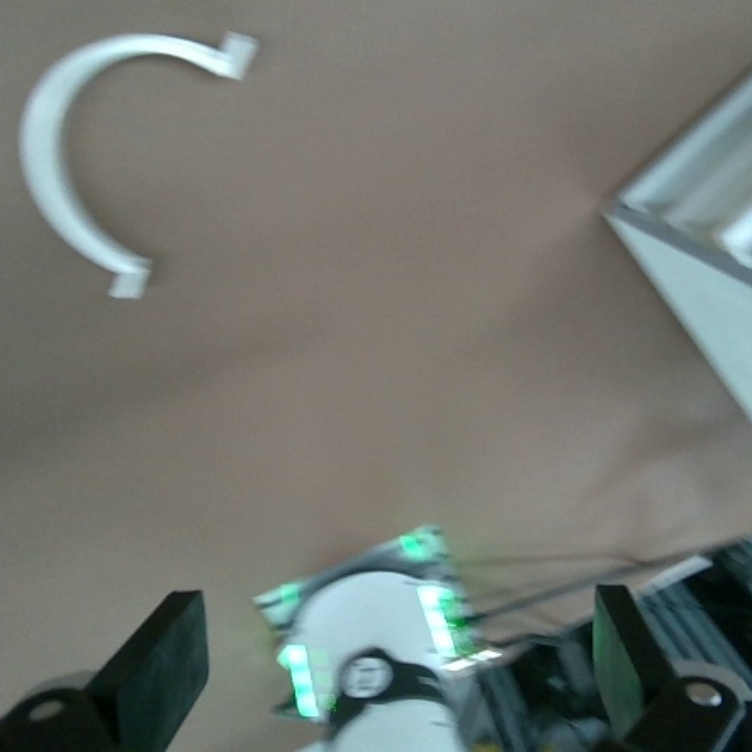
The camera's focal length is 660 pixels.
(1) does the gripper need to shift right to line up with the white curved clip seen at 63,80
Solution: nope
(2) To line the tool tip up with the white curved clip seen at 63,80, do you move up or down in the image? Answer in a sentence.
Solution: To be aimed dead at the white curved clip seen at 63,80, I should move in my camera view up.
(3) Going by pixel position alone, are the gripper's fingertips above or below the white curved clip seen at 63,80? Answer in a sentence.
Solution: In the frame, the gripper's fingertips are below the white curved clip seen at 63,80.
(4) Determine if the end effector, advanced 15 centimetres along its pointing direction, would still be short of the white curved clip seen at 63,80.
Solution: yep
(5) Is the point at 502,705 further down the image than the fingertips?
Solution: Yep.
